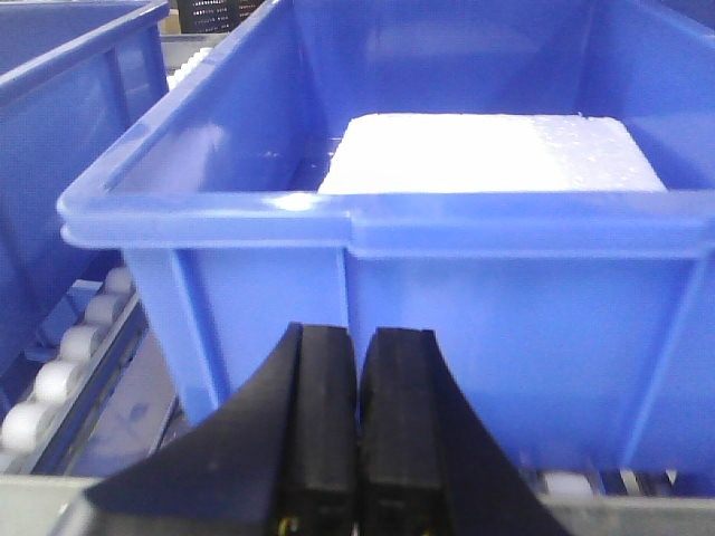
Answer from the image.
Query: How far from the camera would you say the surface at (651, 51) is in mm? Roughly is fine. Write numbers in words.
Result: Four hundred forty-six millimetres.
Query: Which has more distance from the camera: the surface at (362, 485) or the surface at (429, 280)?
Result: The surface at (429, 280).
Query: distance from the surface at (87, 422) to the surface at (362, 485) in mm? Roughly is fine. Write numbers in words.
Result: Three hundred nine millimetres.
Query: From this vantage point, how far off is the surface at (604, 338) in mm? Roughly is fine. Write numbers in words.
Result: Two hundred thirty-seven millimetres.
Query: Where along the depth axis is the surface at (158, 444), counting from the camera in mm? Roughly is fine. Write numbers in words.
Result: Three hundred nine millimetres.
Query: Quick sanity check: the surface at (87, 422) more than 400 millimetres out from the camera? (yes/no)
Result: No.
